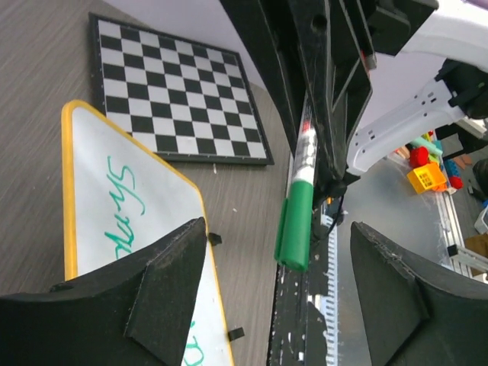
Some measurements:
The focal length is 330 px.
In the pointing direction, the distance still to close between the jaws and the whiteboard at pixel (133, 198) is 11.4cm.
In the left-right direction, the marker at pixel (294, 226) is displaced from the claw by 0.8cm to the right.
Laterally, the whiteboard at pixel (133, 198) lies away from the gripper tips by 14.3cm to the left.
